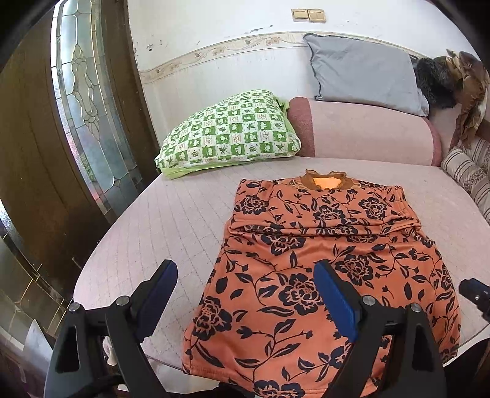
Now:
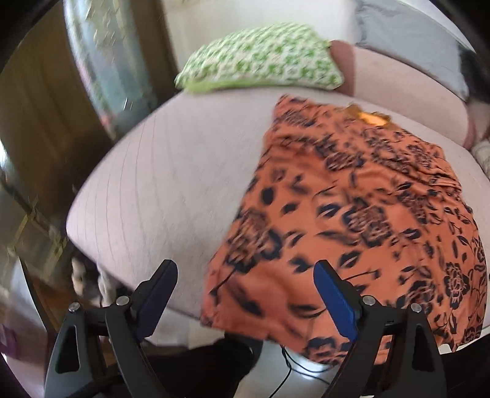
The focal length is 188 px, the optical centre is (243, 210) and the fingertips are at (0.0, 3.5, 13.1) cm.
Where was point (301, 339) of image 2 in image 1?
[250, 382]
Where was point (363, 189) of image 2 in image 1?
[302, 266]
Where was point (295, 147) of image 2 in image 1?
[247, 237]
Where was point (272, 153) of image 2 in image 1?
[228, 245]
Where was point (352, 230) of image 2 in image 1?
[288, 303]
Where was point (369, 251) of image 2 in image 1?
[302, 318]
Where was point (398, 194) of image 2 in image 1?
[341, 260]
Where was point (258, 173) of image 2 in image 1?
[216, 265]
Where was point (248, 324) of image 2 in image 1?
[213, 372]
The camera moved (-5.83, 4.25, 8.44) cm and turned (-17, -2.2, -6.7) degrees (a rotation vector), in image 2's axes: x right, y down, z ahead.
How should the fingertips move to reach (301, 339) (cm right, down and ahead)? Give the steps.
Match in image 1: (250, 382)
Lens distortion: too large to triangulate
Depth ≈ 13.6 cm
Right of the camera ≈ 5.2 cm
Down from the camera ≈ 11.7 cm
Offset = (right, down, depth) − fingertips = (5.2, 11.7, 13.6) − (0.0, 3.5, 13.1) = (5.2, 8.2, 0.5) cm
Would the fingertips close on that exact spot? no
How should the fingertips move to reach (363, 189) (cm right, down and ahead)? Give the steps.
Match in image 1: (302, 266)
Lens distortion: too large to triangulate
Depth ≈ 21.3 cm
Right of the camera ≈ 15.8 cm
Down from the camera ≈ -2.7 cm
Offset = (right, down, depth) − fingertips = (15.8, -2.7, 21.3) − (0.0, 3.5, 13.1) = (15.8, -6.2, 8.2) cm
Would the fingertips close on that exact spot? no
